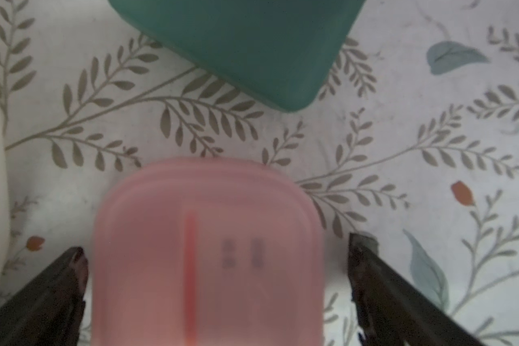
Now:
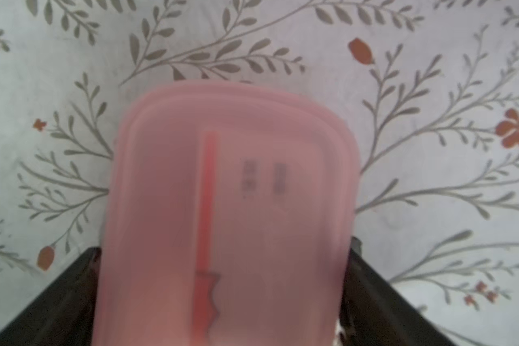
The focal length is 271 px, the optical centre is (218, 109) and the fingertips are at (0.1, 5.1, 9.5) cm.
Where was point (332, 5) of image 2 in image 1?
[437, 148]
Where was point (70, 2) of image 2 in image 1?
[199, 128]
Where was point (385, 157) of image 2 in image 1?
[481, 295]
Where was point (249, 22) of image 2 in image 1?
[360, 158]
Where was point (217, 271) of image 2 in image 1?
out of view
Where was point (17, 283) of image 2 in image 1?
out of view
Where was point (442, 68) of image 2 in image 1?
out of view
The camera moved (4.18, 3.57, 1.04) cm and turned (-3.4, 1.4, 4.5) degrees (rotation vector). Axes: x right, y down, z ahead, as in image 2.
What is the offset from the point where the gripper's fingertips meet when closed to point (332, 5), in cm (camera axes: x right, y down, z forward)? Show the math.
Same point in image 1: (437, 148)
Lens distortion: small, but non-square pixels can throw off triangulation
Depth ≈ 9.6 cm
Right of the camera ≈ 4.0 cm
Down from the camera ≈ -3.4 cm
From the fingertips = (right, down, depth) - fingertips = (4.0, -3.4, 9.6) - (0.1, 5.1, 9.5) = (3.9, -8.5, 0.1) cm
Would the fingertips close on that exact spot? no
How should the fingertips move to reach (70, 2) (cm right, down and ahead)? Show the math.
Same point in image 1: (199, 128)
Lens distortion: small
Corrected for the turn = (199, 128) rotated by (3.4, -1.4, -4.5) degrees = (193, 114)
Parallax in x = 193 - 70 = 123 px
Pixels from centre = 193 - 218 = -25 px
Depth = (focal length * move right - pixels from centre * move ahead) / parallax = (271 * 4.18 - (-25) * 1.04) / 123 = (1132.78 - (-26)) / 123 = 1158.78 / 123 = 9.4 cm
Right of the camera ≈ -5.1 cm
Down from the camera ≈ -3.5 cm
From the fingertips = (right, down, depth) - fingertips = (-5.1, -3.5, 9.4) - (0.1, 5.1, 9.5) = (-5.2, -8.6, -0.1) cm
Would the fingertips close on that exact spot? no
